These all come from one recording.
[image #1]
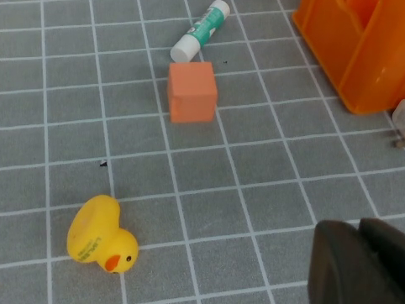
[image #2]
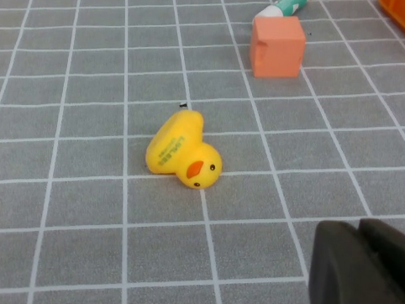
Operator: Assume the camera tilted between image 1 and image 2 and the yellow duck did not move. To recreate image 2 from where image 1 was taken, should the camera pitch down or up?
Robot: down
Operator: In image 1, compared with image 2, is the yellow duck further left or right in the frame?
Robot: left
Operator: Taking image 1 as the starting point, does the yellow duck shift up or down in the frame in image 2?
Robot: up
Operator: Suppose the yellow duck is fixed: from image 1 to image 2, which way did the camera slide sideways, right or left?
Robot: left
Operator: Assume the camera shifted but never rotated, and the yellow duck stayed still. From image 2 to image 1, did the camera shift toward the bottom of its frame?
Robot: no
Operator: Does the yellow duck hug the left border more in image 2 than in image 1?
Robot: no
